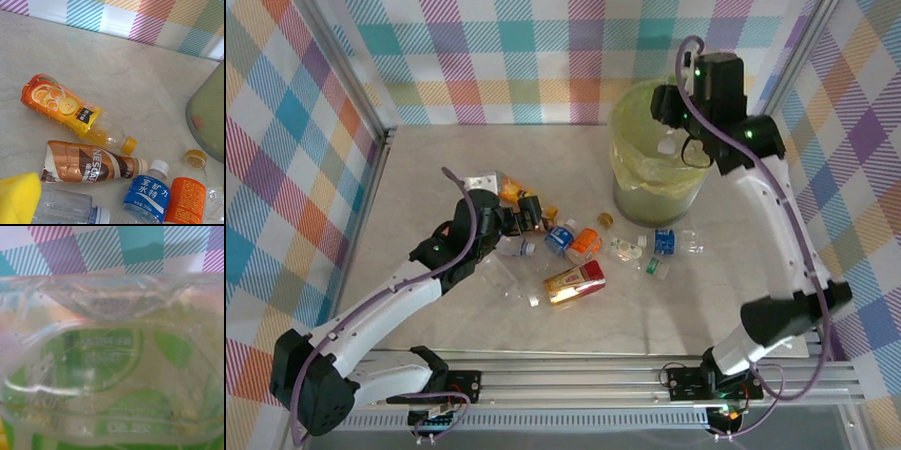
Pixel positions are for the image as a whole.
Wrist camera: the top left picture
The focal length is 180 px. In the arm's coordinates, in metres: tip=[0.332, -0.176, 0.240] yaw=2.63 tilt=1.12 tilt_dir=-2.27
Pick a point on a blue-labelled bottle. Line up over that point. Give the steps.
Blue-labelled bottle: pixel (147, 193)
Where the gripper would land: (82, 219)
Error right in the image ≈ 0.083 m
Error up in the image ≈ 0.033 m
Image right, in the arm's axes = (cos(yaw), sin(yaw)) = (cos(2.63), sin(2.63)) = (-0.872, 0.490)
Image up, in the arm's axes = (-sin(yaw), cos(yaw)) = (-0.490, -0.872)
Move = error right × image right + error up × image up = 0.083 × (-0.872, 0.490) + 0.033 × (-0.490, -0.872) = (-0.089, 0.012) m
Goal = tip + move = (0.332, -0.176) + (-0.089, 0.012) = (0.243, -0.164) m
Distance to move = √((-0.089)² + 0.012²) = 0.090 m
Lined up before the move (within 0.02 m)? 0.090 ≥ 0.02, so no
